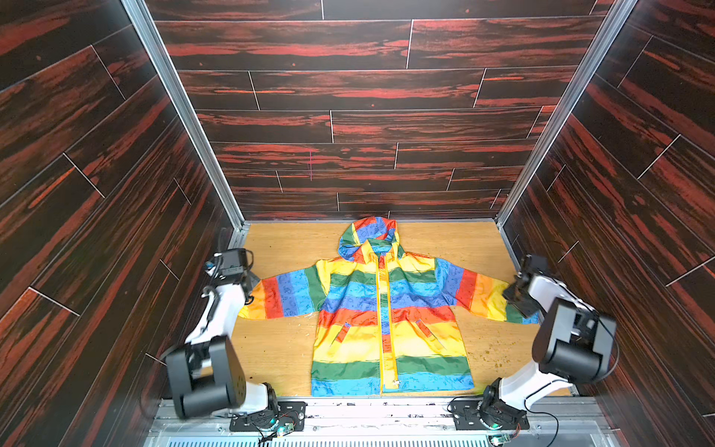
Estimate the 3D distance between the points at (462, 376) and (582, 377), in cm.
39.3
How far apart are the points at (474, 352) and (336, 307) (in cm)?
47.1
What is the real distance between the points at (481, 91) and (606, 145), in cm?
36.6
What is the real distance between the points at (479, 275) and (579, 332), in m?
0.539
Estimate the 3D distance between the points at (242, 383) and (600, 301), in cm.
91.3
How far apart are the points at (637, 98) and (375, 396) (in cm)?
100.0
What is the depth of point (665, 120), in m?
0.587
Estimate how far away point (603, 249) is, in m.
0.735
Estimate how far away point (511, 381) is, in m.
0.624
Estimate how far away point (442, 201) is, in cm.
117.8
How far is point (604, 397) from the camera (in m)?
0.754
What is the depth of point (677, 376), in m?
0.574
